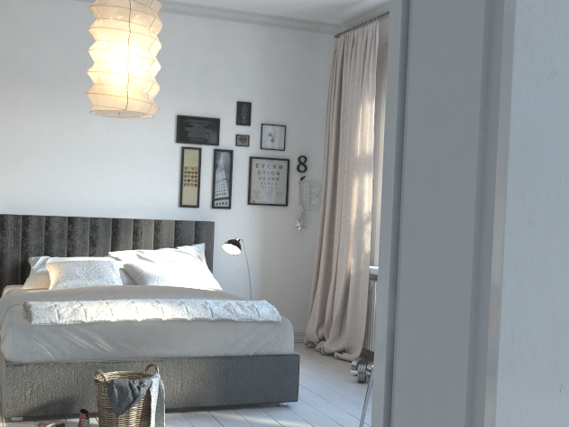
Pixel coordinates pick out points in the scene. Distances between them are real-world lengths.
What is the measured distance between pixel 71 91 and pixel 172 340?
9.10ft

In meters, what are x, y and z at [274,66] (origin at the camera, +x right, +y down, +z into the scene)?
(-0.08, -1.28, 6.97)

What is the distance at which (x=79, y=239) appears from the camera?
20.5 ft

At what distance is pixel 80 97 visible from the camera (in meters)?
6.40

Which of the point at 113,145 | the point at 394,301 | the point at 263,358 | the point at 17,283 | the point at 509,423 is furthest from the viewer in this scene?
the point at 113,145

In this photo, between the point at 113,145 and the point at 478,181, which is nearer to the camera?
the point at 478,181

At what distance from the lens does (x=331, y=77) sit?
6832 millimetres

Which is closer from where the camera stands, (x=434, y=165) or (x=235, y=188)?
(x=434, y=165)

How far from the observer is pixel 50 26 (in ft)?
20.7

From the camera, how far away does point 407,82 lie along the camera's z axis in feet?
4.60

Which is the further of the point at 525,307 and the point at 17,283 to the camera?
the point at 17,283

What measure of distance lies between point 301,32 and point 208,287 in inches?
95.3

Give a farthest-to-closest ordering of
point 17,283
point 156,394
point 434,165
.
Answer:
1. point 17,283
2. point 156,394
3. point 434,165

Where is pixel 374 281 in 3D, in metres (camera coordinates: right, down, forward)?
(0.70, 0.52, 6.17)

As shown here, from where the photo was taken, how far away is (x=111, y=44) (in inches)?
143

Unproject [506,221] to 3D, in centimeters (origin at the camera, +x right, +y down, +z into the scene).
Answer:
(31, 1, 110)

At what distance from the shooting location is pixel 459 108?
1217mm

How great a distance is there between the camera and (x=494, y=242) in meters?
1.12

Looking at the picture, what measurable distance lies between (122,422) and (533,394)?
3149 millimetres

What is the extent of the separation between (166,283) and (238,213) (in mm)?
1266

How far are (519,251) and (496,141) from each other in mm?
165

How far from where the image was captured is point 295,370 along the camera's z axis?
186 inches

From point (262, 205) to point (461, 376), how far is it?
579cm
